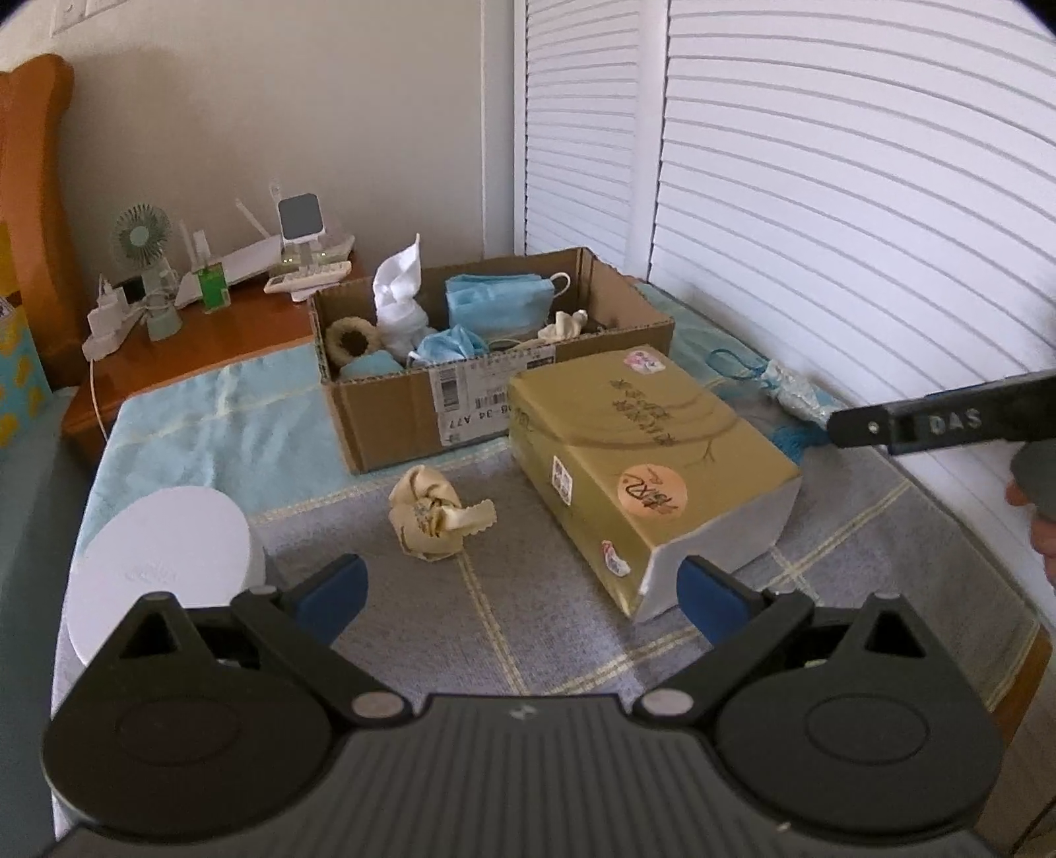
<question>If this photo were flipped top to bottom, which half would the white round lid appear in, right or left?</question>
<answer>left</answer>
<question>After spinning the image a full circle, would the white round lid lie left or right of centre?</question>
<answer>left</answer>
